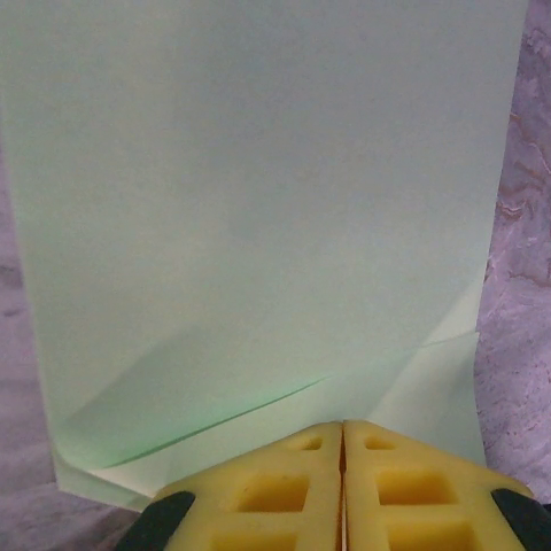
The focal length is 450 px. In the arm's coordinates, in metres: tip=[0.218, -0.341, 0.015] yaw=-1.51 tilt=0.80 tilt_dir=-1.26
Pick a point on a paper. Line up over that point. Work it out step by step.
Paper: at (253, 183)
Going straight down, the gripper lands at: (334, 441)
Gap right in the picture ~ -0.017 m
Gap up in the picture ~ 0.054 m
Picture right, in the arm's axes = (cos(yaw), sin(yaw)) = (cos(-1.51), sin(-1.51)) = (0.061, -0.998)
Picture up, in the arm's axes = (-sin(yaw), cos(yaw)) = (0.998, 0.061)
Move = gap right * picture right + gap up * picture up = -0.017 * (0.061, -0.998) + 0.054 * (0.998, 0.061) = (0.053, 0.020) m
Target = tip + move = (0.218, -0.341) + (0.053, 0.020) = (0.271, -0.321) m
Length of the move = sqrt(0.053**2 + 0.020**2) = 0.057 m
Lined up before moving (within 0.02 m)? 0.057 >= 0.02, so no
